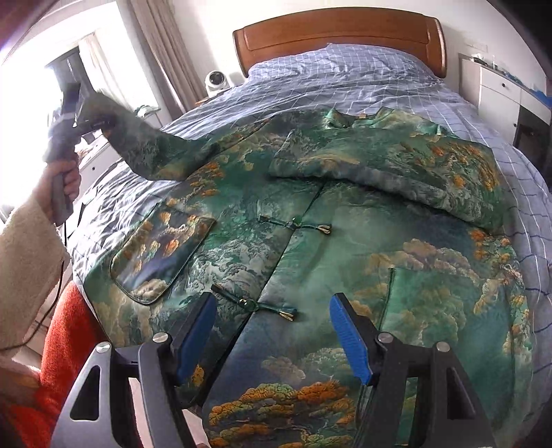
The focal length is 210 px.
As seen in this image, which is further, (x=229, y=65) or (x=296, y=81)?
(x=229, y=65)

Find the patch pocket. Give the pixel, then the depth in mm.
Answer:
(159, 252), 249 mm

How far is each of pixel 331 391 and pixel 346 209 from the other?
178mm

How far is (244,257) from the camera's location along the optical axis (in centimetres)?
21.0

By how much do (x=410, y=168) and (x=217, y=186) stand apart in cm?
28.1

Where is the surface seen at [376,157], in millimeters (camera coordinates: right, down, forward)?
(144, -112, 251)

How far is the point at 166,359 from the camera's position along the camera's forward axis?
0.064 metres

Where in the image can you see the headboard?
(338, 34)

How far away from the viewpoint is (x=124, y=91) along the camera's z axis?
1705 mm

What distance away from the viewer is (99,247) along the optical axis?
34.9 centimetres

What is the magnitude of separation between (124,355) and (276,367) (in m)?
0.105

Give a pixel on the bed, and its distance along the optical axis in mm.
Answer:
(345, 76), 899 mm

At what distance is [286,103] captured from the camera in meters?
0.617

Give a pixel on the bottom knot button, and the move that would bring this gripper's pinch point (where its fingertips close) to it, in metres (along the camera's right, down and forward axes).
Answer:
[254,305], offset (-0.016, 0.020, 0.044)

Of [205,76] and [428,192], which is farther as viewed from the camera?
[205,76]

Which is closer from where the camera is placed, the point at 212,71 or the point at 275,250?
the point at 275,250

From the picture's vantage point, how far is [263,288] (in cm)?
18.4

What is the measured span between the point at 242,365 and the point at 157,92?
263.5cm

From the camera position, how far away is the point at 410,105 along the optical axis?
1.557ft

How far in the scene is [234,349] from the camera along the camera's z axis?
15.1 centimetres

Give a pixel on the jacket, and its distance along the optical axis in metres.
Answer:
(311, 241), 0.203 metres

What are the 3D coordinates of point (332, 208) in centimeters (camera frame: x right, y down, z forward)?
(6.7, -3.3, 22.7)
